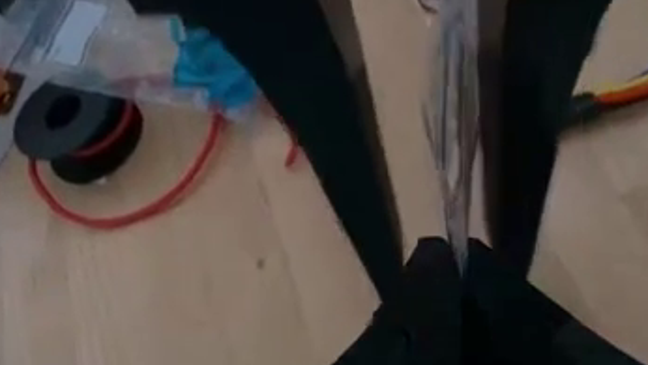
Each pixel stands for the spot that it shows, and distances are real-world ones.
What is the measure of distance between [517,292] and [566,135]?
0.258 metres

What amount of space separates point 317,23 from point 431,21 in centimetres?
29.4

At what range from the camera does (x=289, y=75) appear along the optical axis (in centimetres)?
10.2

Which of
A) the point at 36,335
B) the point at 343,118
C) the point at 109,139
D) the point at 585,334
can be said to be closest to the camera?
the point at 585,334

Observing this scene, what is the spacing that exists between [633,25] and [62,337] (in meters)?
0.371

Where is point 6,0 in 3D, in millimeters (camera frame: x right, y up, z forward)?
(-199, 116, 409)

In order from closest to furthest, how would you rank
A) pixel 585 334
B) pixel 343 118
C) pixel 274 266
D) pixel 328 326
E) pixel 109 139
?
pixel 585 334
pixel 343 118
pixel 328 326
pixel 274 266
pixel 109 139

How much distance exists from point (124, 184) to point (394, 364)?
0.361m

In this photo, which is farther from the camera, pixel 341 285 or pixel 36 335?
pixel 36 335

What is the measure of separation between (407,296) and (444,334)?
1.1cm

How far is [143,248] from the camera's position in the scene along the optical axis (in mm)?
373

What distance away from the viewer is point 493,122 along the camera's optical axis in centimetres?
11.0

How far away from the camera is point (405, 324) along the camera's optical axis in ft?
0.236

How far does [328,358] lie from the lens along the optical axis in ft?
1.003

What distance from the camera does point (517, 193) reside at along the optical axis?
0.358 feet

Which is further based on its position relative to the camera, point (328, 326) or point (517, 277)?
point (328, 326)

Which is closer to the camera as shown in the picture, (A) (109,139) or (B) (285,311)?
(B) (285,311)

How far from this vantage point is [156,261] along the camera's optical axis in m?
0.365

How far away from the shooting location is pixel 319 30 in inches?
3.81

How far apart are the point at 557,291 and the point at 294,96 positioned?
22.1 centimetres

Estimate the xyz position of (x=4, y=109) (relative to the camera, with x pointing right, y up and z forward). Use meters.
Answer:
(-0.213, 0.050, 0.437)

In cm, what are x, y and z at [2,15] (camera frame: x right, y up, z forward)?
(-20.7, 10.9, 41.9)

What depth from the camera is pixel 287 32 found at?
9.7 centimetres
